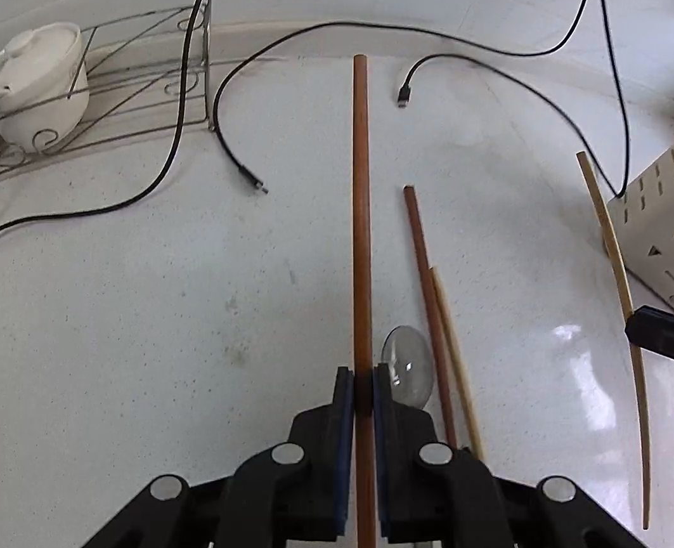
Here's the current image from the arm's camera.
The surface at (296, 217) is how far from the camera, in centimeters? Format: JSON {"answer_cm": 26.5}
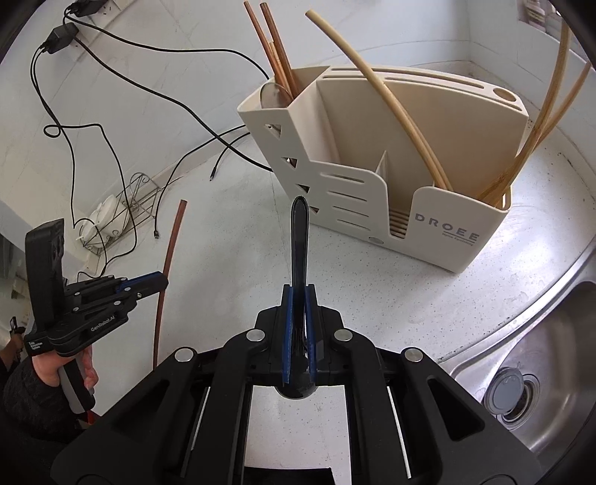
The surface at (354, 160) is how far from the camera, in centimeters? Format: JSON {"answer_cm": 20.6}
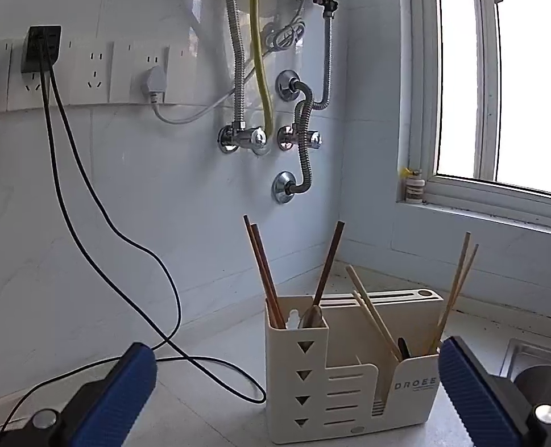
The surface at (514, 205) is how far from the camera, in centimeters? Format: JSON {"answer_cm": 64.2}
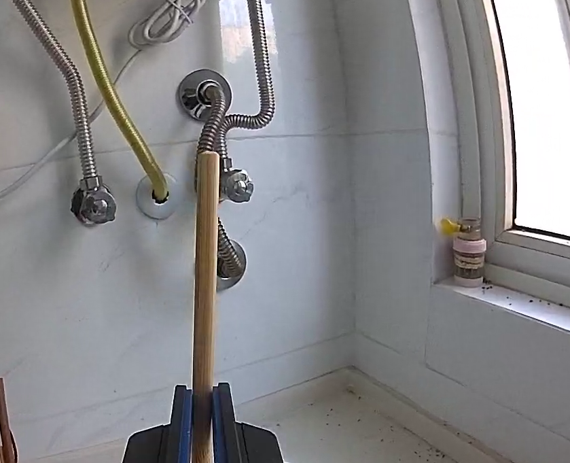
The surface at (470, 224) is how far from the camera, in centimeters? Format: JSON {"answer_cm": 47.6}
